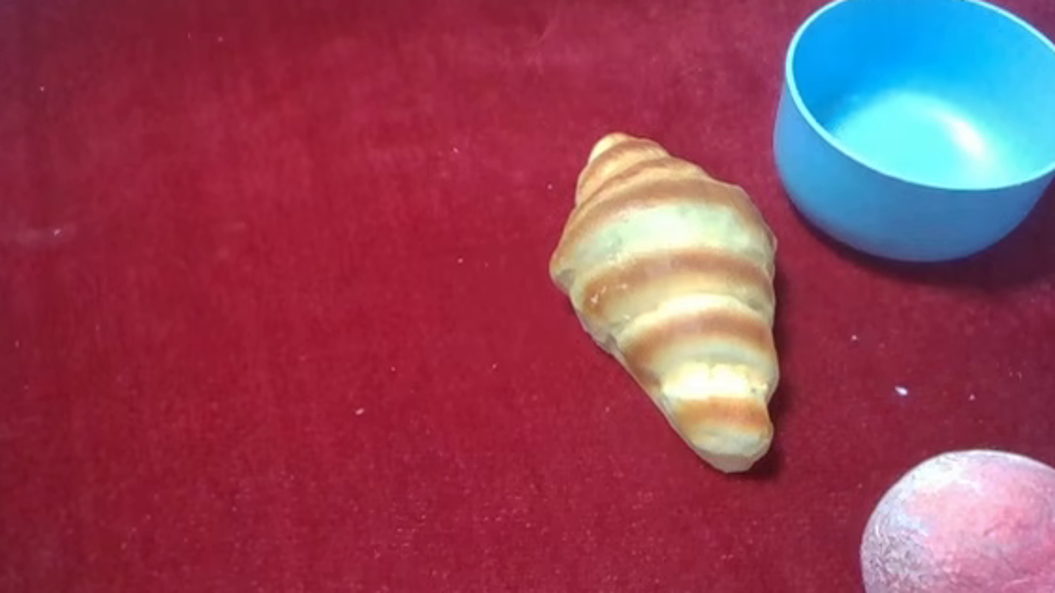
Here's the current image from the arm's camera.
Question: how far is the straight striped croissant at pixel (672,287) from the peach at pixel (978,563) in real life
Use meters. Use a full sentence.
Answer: The 3D distance between the peach at pixel (978,563) and the straight striped croissant at pixel (672,287) comes to 0.129 meters.

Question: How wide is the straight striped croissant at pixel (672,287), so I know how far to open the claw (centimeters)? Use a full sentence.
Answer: From the image, the width of the straight striped croissant at pixel (672,287) is estimated at 7.1 centimeters.

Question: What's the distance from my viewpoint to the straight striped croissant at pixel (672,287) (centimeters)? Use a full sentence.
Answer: In camera coordinates, the straight striped croissant at pixel (672,287) has a depth of 38.4 centimeters.

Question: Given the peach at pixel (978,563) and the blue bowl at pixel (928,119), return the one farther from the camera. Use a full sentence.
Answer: Measured from the camera, the farther of the peach at pixel (978,563) and the blue bowl at pixel (928,119) is the blue bowl.

